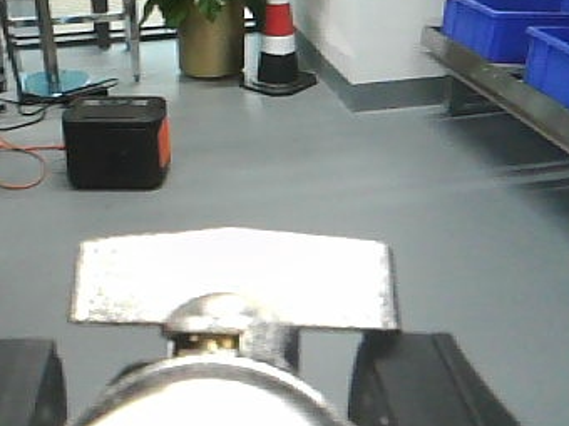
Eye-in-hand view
which is nearer, the point at 437,14 or the flat silver handle at 233,276 Answer: From the camera's viewpoint, the closer of the point at 437,14 and the flat silver handle at 233,276 is the flat silver handle at 233,276.
Measured from the camera, is the point at 255,413 farther than the point at 449,309? Answer: No
What is the Euclidean distance between the flat silver handle at 233,276 and the point at 415,219? Answer: The direct distance between the flat silver handle at 233,276 and the point at 415,219 works out to 2.3 meters.
In this picture, how far from the camera is the point at 369,194? Answer: In camera coordinates, the point at 369,194 has a depth of 2.5 meters.
